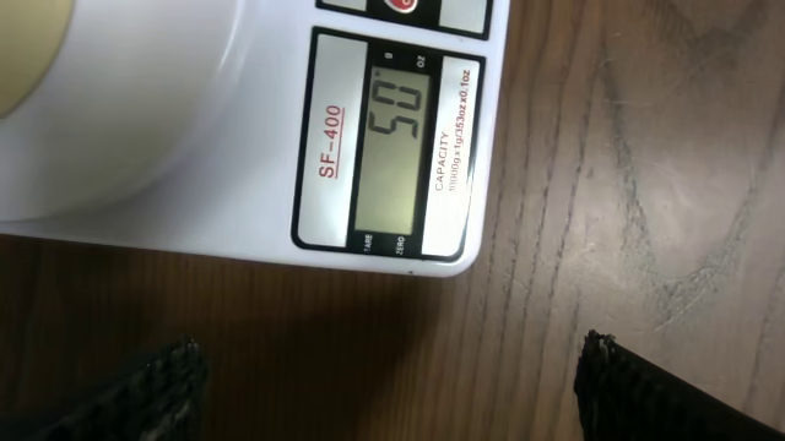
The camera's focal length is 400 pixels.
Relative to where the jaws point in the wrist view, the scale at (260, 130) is 0.044 m up.
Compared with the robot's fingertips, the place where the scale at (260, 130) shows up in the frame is higher.
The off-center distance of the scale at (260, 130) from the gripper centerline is 0.040 m to the left.
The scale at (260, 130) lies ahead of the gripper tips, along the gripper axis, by 0.050 m.
